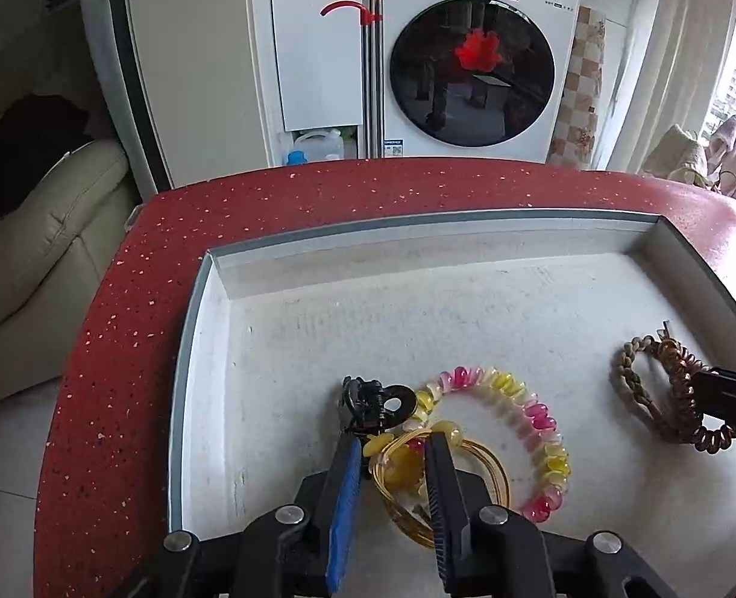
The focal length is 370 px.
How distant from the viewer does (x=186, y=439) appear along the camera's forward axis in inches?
4.41

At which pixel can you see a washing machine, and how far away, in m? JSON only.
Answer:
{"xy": [474, 58], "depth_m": 0.866}

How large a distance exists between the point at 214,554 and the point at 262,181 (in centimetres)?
28.1

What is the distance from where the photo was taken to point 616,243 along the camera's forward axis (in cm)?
20.7

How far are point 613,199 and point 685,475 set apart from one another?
0.251 metres

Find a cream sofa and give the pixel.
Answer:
[28,251]

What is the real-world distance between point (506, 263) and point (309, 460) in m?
0.150

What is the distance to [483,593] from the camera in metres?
0.057

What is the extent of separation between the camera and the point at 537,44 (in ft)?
2.685

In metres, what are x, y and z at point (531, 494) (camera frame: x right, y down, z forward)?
(0.060, 0.071, 0.114)

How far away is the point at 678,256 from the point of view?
0.184 m

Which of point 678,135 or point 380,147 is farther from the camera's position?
point 380,147

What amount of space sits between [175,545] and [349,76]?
1116mm

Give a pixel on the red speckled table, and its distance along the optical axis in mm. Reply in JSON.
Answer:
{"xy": [106, 359], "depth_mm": 176}

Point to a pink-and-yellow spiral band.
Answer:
(534, 413)

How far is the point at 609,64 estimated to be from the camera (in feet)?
3.050

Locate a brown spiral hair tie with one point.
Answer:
(715, 437)

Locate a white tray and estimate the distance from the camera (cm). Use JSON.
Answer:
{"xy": [420, 220], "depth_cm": 18.2}

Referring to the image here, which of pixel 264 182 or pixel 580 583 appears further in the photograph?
pixel 264 182

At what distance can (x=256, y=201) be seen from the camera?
27.3 centimetres

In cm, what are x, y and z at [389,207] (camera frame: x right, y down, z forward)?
(1.4, -6.4, 25.5)

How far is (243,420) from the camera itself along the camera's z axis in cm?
14.5

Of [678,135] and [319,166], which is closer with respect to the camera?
[319,166]
